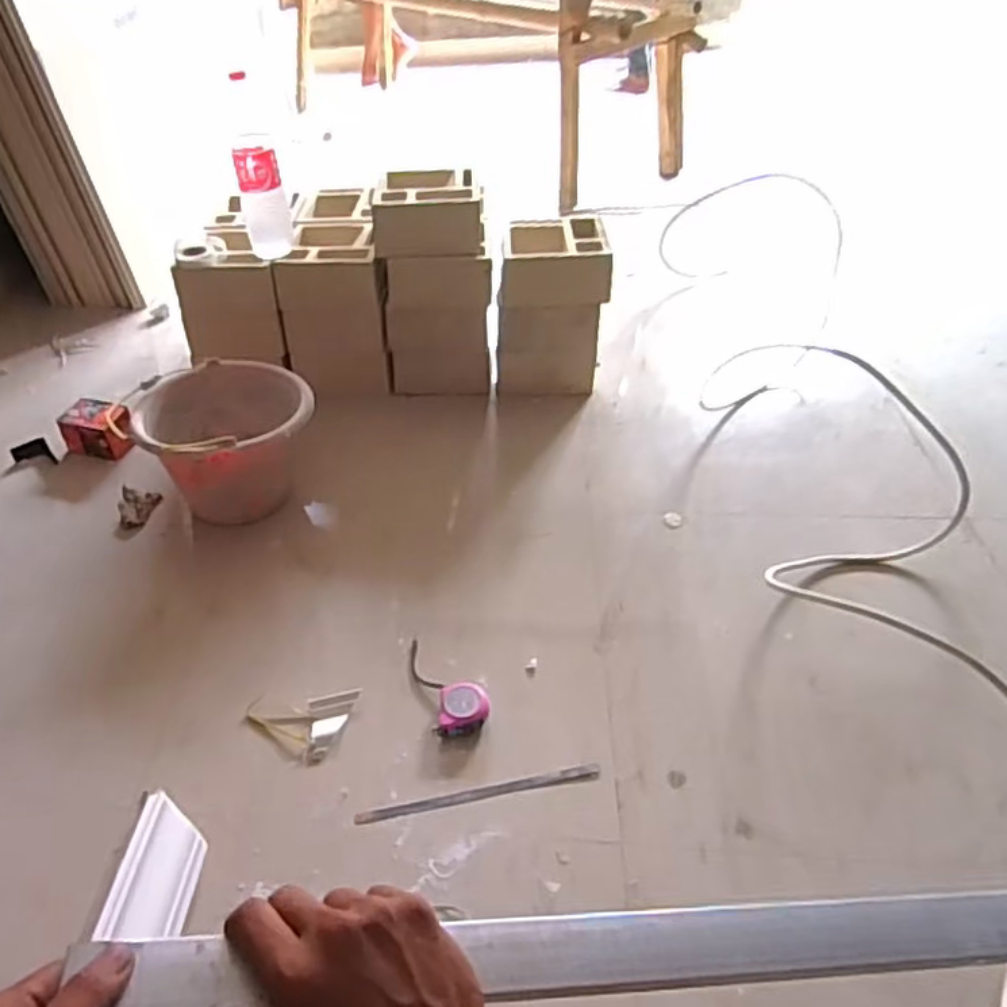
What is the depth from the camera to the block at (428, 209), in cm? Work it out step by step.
Edges: (370, 214), (484, 214)
Actual size across the line of sight ≈ 21.9 cm
Apparent size = 484 - 370 = 114 px
Focal length ≈ 820 px
Depth = focal length * actual size / apparent size = 820 * 21.9 / 114 = 157.5 cm
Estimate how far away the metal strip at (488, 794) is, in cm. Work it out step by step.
Edges: (354, 819), (600, 769)
Actual size across the line of sight ≈ 30.4 cm
Apparent size = sqrt((600 - 354)^2 + (819 - 769)^2) = 251 px
Depth = focal length * actual size / apparent size = 820 * 30.4 / 251 = 99.3 cm
